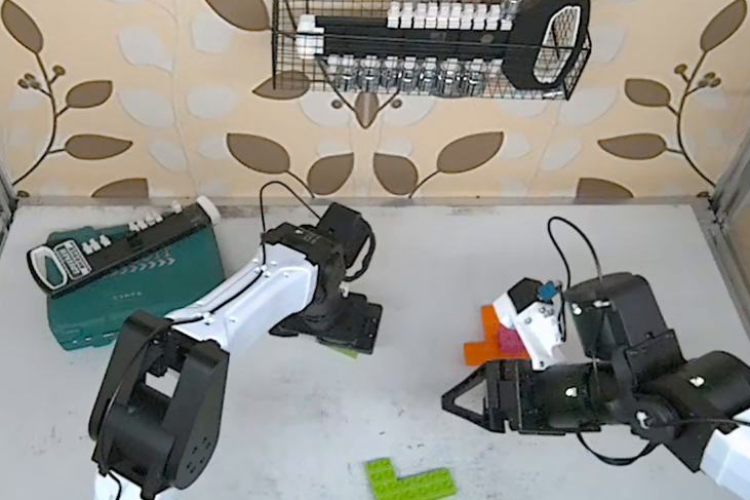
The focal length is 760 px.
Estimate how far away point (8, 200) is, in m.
1.25
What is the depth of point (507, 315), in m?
0.74
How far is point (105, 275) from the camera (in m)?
1.06
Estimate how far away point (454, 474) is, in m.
0.94
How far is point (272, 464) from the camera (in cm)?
94.6
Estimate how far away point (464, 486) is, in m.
0.93
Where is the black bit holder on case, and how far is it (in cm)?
(54, 265), 106.8 cm
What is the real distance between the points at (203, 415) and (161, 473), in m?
0.06
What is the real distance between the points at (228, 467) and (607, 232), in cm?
70.6
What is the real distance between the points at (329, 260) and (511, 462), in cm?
38.1
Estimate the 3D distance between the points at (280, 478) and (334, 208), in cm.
34.2
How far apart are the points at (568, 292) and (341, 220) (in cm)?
28.9
